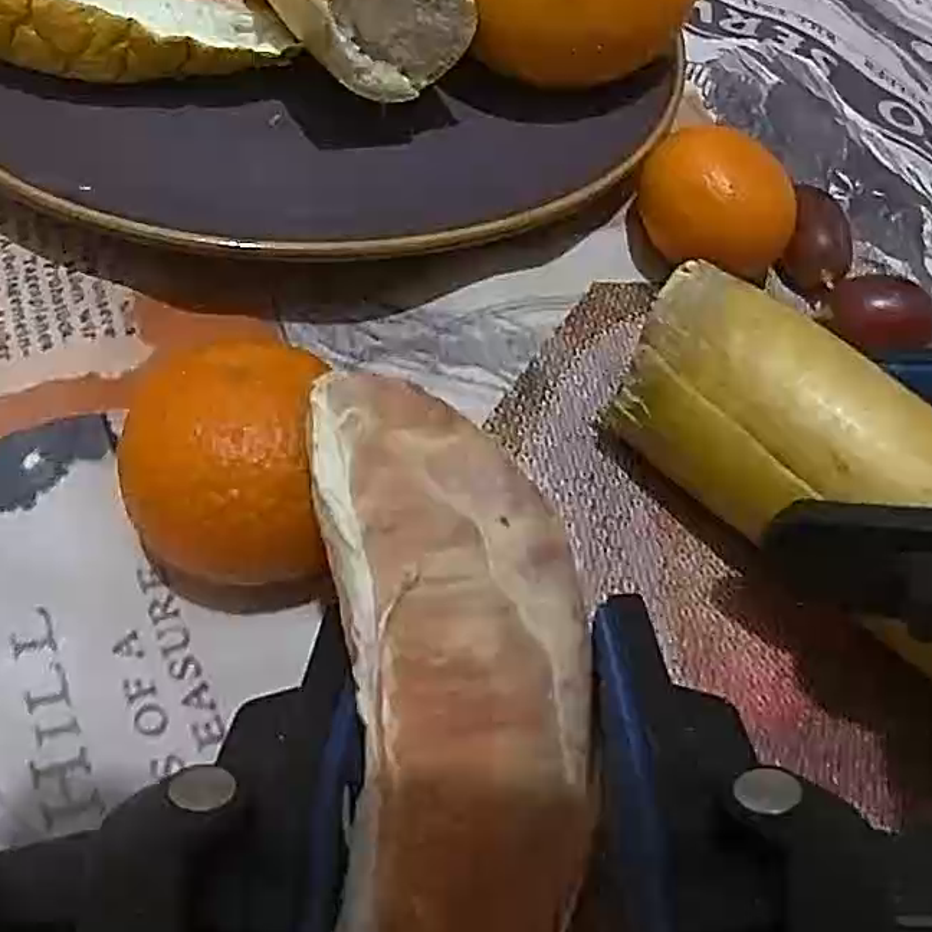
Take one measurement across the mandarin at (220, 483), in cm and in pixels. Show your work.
True size ≈ 3.3 cm
Edges: (220, 583), (221, 342)
Apparent size = √((221 − 220)² + (583 − 342)²) = 241 px
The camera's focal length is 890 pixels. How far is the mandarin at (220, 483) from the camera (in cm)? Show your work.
Depth = focal length × true size / apparent size = 890 × 3.3 / 241 = 12.2 cm
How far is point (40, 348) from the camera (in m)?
0.14
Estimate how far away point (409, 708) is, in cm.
8.9
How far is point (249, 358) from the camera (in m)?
0.12
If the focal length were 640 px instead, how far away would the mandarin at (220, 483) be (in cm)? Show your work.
Depth = focal length × true size / apparent size = 640 × 3.3 / 241 = 8.8 cm
